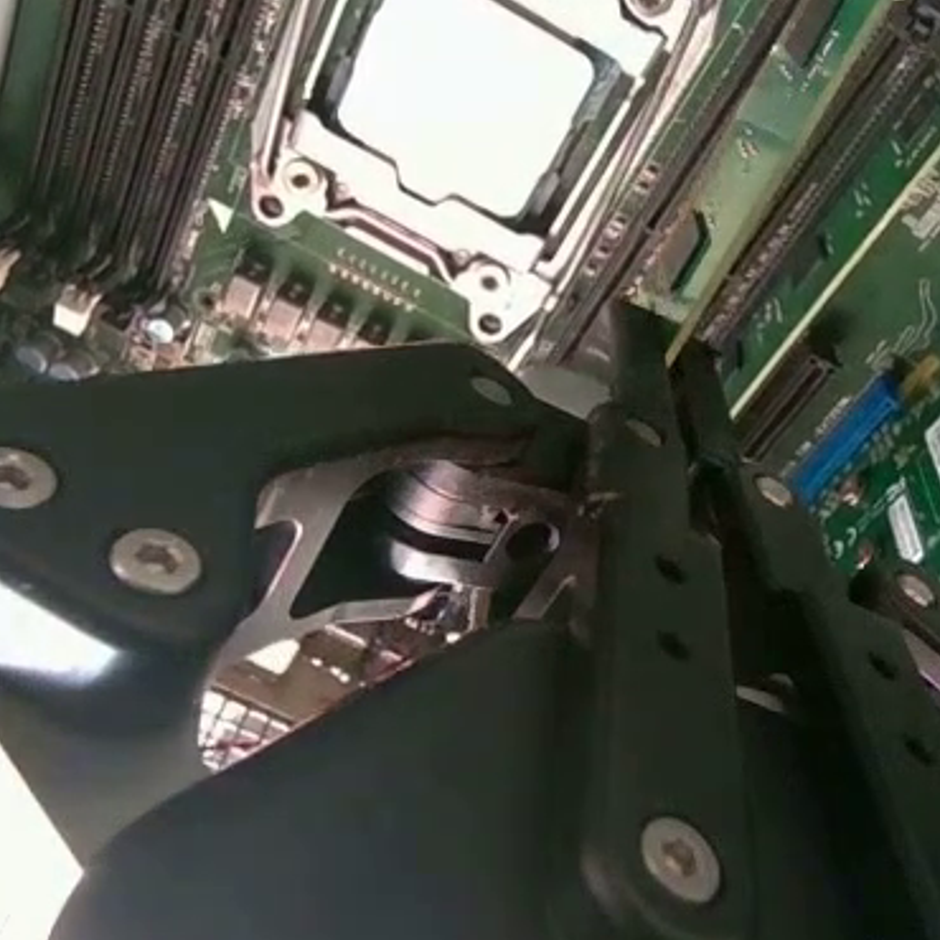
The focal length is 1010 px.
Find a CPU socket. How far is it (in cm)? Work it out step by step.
Pixel: (486, 64)
Opposite edges: (291, 25), (646, 149)
Span in the image = √((646 − 291)² + (149 − 25)²) = 376 px
True span ≈ 7.6 cm
Depth = focal length × true span / span in the image = 1010 × 7.6 / 376 = 20.4 cm
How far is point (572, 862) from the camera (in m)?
0.064
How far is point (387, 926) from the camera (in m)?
0.061
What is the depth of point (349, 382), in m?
0.106
